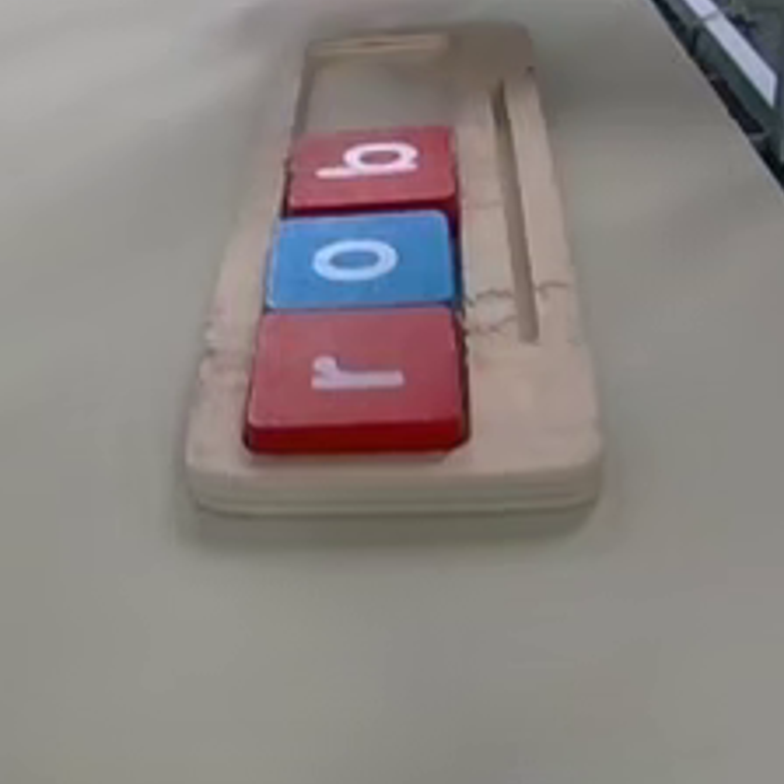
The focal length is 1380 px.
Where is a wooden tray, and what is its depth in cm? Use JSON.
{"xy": [533, 453], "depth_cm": 19.5}
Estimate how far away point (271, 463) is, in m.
0.201
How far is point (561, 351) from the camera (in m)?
0.215
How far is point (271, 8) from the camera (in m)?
0.368
